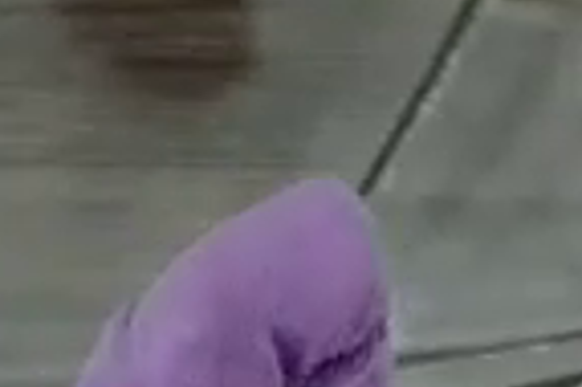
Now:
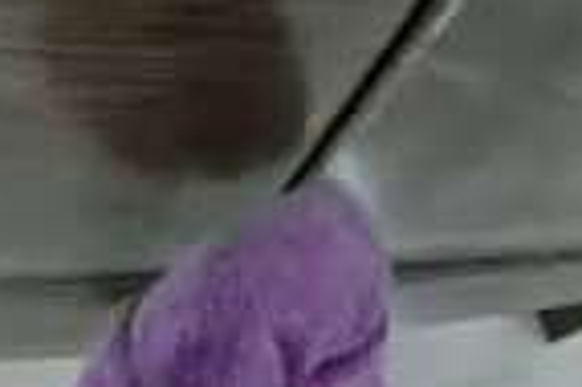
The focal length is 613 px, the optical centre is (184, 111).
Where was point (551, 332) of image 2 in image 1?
out of view
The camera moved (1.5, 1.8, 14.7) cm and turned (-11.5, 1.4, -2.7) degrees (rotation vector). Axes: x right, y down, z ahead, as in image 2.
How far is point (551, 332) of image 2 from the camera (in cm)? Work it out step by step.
Match in image 1: out of view, so can't triangulate
Depth by eye: about 47.9 cm
